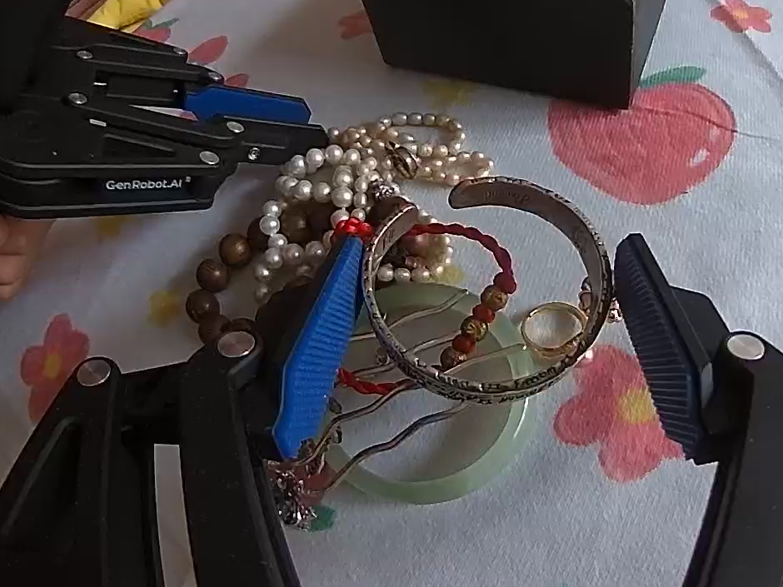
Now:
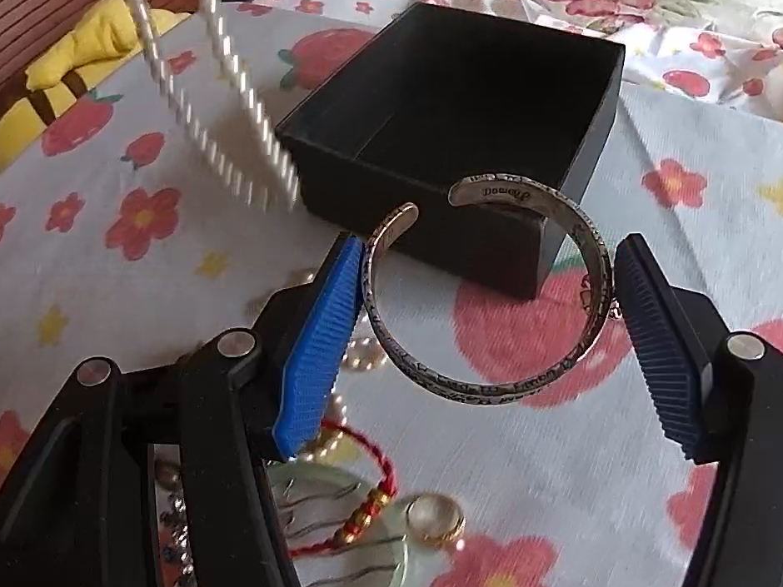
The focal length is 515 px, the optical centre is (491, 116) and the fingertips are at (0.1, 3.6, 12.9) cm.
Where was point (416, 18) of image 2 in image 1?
out of view
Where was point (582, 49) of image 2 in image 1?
out of view
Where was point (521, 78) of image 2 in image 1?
out of view
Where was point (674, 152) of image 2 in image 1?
out of view
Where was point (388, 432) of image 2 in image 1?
[502, 224]
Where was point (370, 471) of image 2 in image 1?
[482, 268]
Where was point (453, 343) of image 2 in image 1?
[551, 155]
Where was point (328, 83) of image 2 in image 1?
out of view
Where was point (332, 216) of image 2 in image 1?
[413, 62]
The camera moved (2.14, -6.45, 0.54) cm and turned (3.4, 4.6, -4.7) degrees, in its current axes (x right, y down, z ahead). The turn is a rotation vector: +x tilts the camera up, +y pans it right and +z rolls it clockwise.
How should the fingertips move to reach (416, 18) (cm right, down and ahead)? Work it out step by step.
In image 1: out of view, so can't triangulate
Estimated depth ≈ 29.6 cm
Right of the camera ≈ -4.4 cm
Down from the camera ≈ -5.8 cm
Offset = (right, down, depth) - fingertips = (-4.4, -5.8, 29.6) - (0.1, 3.6, 12.9) = (-4.5, -9.4, 16.7) cm
Between the fingers? no
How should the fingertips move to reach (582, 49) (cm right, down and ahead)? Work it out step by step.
In image 1: out of view, so can't triangulate
Estimated depth ≈ 26.1 cm
Right of the camera = (x - centre x) * depth / focal length = (582 - 491) * 26.1 / 515 = 4.6 cm
Down from the camera = (y - centre y) * depth / focal length = (49 - 116) * 26.1 / 515 = -3.4 cm
Offset = (right, down, depth) - fingertips = (4.6, -3.4, 26.1) - (0.1, 3.6, 12.9) = (4.5, -7.0, 13.2) cm
Between the fingers? no
